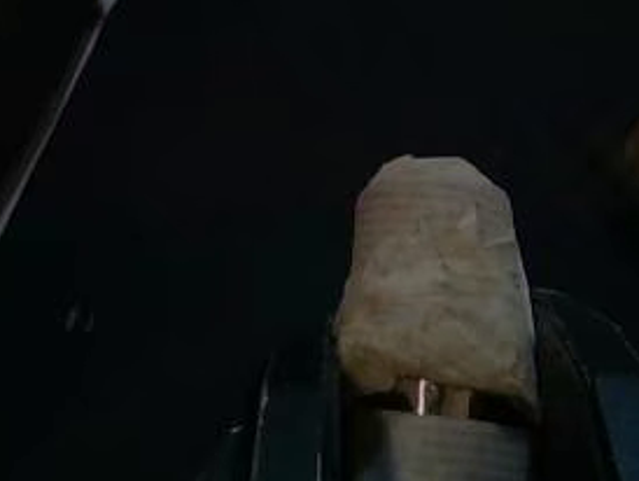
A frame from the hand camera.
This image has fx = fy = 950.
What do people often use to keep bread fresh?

A bread box or sealed bag

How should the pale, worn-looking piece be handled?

Hold it gently, since its surface looks worn and could tear or flake.

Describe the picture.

A very dark scene shows a pale, worn-looking, rounded piece at the lower right, with dark parts on either side of it and a thin light edge at the upper left.

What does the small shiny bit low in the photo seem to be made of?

It seems to be made of metal.

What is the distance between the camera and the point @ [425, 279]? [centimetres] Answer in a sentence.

It's about 9.9 centimetres away.

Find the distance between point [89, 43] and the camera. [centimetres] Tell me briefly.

121.7 centimetres or so.

